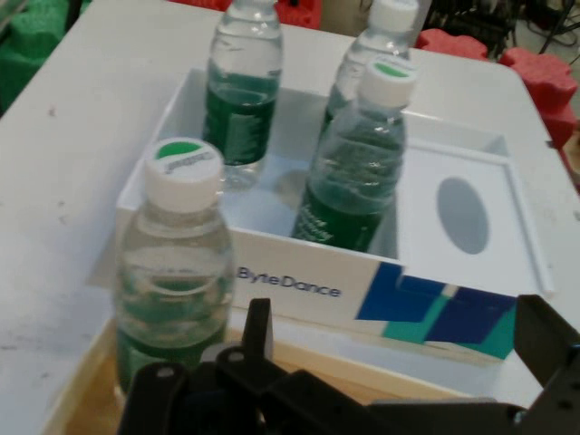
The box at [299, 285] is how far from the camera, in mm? Roughly 392 mm.
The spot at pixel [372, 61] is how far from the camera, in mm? Roughly 322 mm.
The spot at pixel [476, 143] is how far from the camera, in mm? Roughly 516 mm.
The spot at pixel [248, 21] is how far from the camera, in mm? Roughly 407 mm.
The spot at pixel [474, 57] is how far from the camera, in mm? Roughly 910 mm.
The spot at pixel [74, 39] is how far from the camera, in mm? Roughly 651 mm.
